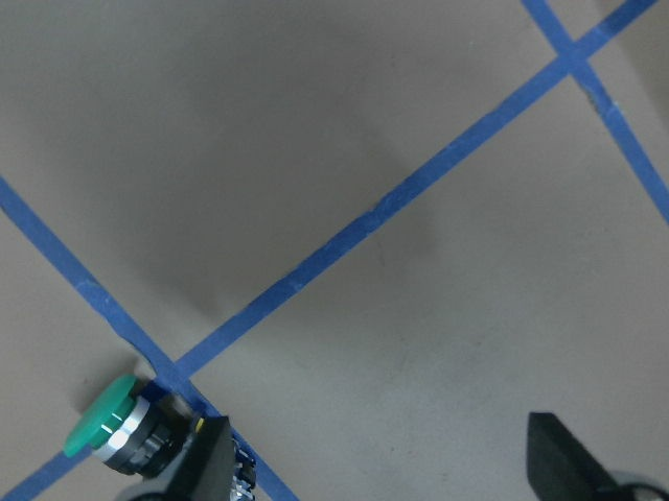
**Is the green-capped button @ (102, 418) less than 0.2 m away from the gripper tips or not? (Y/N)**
Y.

